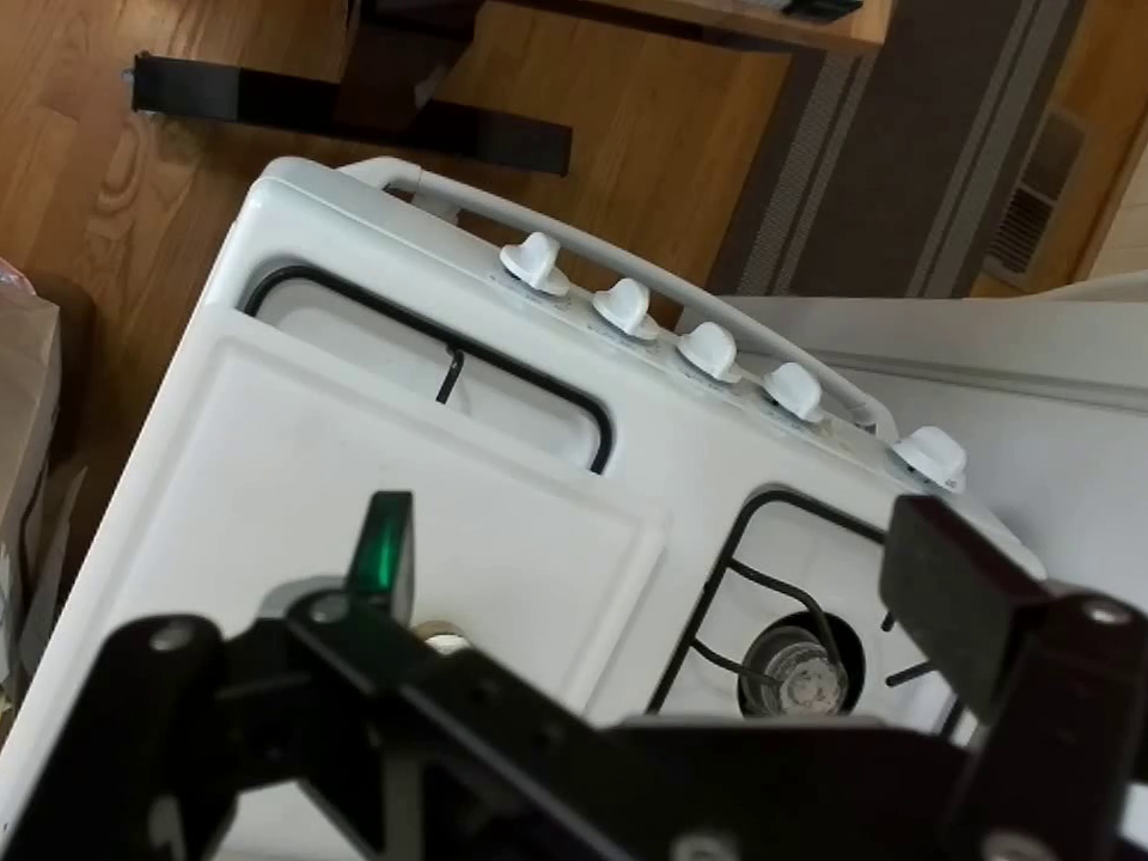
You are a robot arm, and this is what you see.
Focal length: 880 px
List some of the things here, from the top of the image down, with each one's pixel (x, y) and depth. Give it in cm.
- metal floor vent: [1058, 144]; 148.0 cm
- dark striped rug: [891, 172]; 136.4 cm
- white cutting board: [257, 464]; 45.4 cm

